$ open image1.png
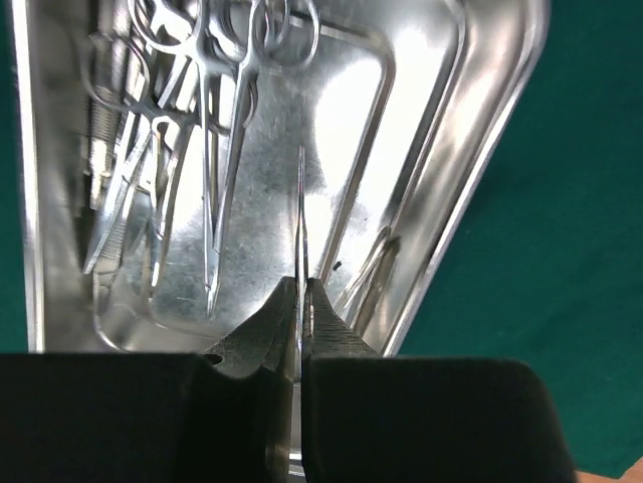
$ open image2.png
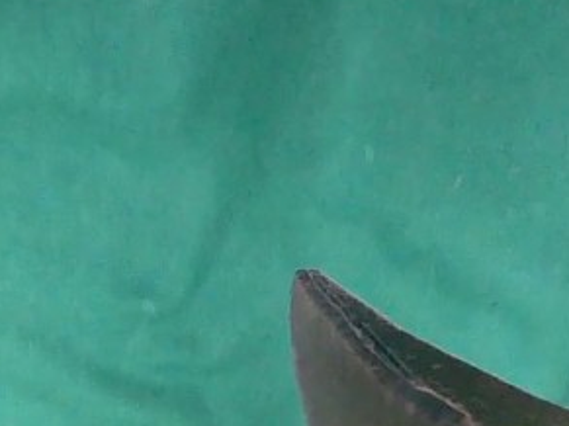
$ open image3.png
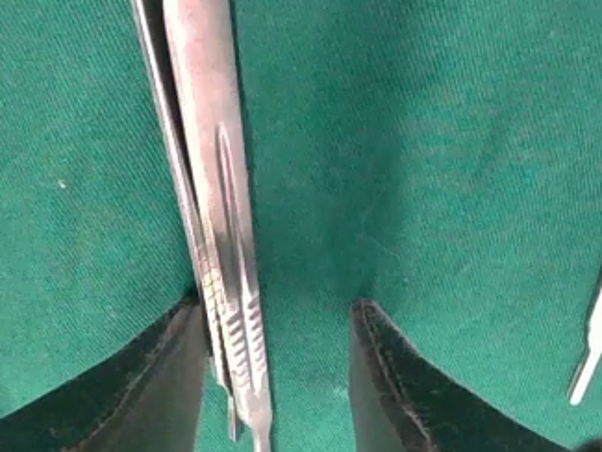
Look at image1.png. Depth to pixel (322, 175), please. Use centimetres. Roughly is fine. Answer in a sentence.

That's 18 cm.

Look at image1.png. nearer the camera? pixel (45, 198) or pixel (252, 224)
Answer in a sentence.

The nearer one is pixel (45, 198).

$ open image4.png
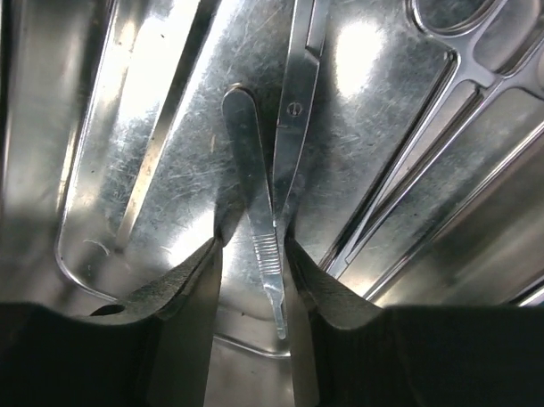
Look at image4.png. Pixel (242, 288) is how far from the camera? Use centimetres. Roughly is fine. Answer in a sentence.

That's 17 cm.

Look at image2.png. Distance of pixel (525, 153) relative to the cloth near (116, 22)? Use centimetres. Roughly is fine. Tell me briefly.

Estimated: 14 cm.

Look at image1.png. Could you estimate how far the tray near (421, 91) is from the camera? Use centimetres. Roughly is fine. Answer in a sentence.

I'd say 17 cm.

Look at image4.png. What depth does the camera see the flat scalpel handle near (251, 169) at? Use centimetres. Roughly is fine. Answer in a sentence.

The flat scalpel handle near (251, 169) sits about 13 cm away.

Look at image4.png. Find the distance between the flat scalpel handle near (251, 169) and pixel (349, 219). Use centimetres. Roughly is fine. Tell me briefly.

Close to 5 cm.

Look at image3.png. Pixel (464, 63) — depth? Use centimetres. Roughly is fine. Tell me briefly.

Maybe 12 cm.

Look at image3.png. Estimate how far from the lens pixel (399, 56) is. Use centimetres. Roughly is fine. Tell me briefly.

12 cm or so.

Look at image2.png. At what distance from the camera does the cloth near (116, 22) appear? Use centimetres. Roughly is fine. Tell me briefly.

23 cm.

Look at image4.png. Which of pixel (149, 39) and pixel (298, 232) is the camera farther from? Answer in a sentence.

That would be pixel (298, 232).

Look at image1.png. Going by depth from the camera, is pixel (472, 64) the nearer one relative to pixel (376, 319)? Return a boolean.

true

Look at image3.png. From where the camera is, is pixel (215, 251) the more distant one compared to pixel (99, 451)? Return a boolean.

true

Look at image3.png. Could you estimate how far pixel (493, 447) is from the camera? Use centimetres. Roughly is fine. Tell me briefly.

Roughly 8 cm from the viewpoint.

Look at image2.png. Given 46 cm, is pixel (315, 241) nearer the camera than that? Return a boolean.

true

